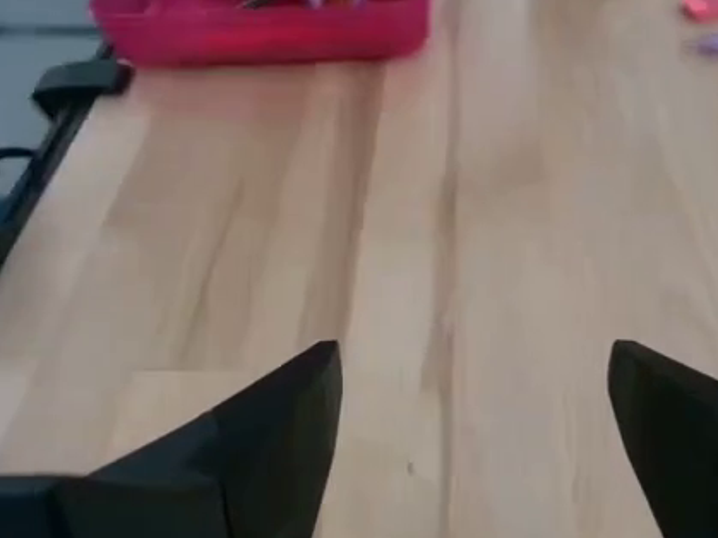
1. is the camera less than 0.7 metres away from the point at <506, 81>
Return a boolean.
true
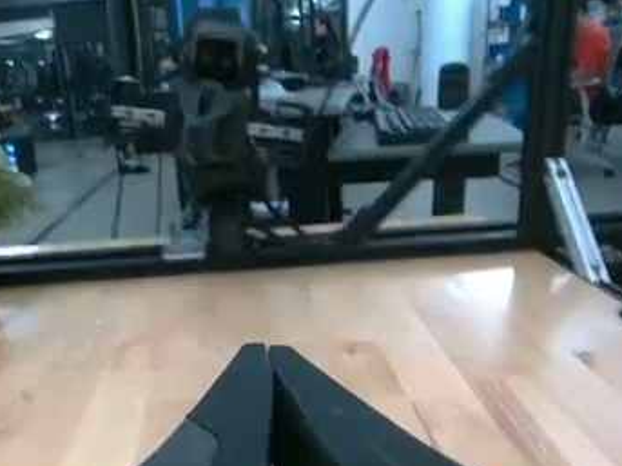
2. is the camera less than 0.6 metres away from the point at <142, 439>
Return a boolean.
true
